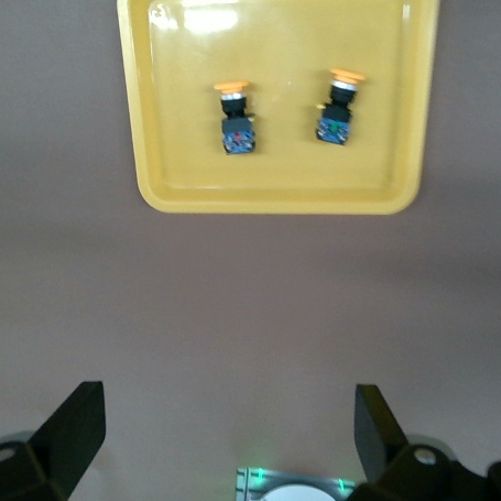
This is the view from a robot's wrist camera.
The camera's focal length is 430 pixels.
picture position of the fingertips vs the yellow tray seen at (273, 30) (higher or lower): Lower.
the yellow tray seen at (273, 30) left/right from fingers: Right 2.6 centimetres.
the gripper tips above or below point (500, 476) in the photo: Above.
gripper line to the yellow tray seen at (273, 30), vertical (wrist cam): Up 25.3 centimetres.
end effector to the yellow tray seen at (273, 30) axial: 33.7 centimetres.
